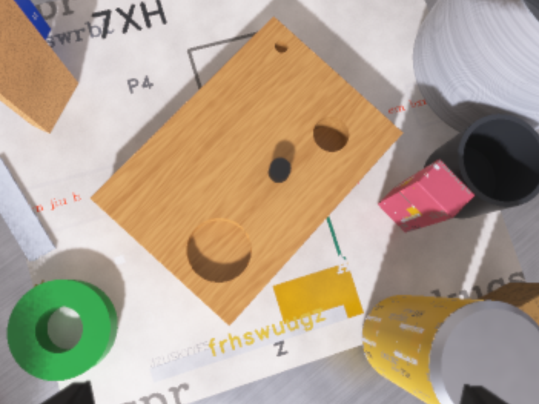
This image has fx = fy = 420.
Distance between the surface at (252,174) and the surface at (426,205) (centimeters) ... 12
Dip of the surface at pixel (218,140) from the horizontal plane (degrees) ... 0
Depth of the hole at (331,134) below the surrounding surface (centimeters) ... 2
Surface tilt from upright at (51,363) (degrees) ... 90
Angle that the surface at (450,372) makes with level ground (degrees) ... 0
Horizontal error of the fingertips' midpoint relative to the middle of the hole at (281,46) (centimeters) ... 21
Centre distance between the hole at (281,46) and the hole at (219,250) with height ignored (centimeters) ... 16
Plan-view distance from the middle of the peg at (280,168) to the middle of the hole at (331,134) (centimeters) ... 5
